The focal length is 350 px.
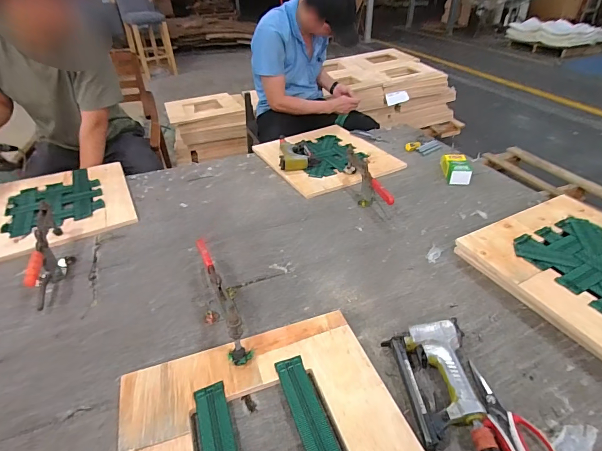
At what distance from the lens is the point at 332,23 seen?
135.7 centimetres

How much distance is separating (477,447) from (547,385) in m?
0.19

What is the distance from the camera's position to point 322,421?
1.740 feet

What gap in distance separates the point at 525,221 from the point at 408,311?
15.53 inches

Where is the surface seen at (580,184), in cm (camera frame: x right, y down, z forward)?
(149.9, -22.2, 182.4)

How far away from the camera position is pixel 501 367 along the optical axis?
0.60m

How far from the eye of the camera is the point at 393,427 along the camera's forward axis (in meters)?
0.51

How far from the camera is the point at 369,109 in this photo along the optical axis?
2.34 m

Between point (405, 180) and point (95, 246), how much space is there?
92.3 cm

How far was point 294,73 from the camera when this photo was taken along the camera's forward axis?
1563 mm

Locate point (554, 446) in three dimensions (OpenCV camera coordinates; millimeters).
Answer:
(369, 321, 495)

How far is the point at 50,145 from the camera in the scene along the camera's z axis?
1.32 metres

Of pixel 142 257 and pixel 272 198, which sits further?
pixel 272 198

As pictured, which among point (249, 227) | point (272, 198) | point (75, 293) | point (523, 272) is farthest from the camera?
point (272, 198)

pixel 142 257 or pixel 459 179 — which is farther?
pixel 459 179

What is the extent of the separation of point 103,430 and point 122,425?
31mm

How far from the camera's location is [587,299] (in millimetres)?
642

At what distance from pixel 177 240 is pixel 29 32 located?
81.6 centimetres

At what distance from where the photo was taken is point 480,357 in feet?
2.01

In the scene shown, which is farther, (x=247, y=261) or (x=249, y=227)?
(x=249, y=227)

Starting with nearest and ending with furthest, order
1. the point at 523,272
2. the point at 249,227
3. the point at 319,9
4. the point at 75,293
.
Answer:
1. the point at 523,272
2. the point at 75,293
3. the point at 249,227
4. the point at 319,9

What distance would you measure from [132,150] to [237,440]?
46.40 inches

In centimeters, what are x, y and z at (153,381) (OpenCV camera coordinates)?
(-24.4, 26.0, 58.6)
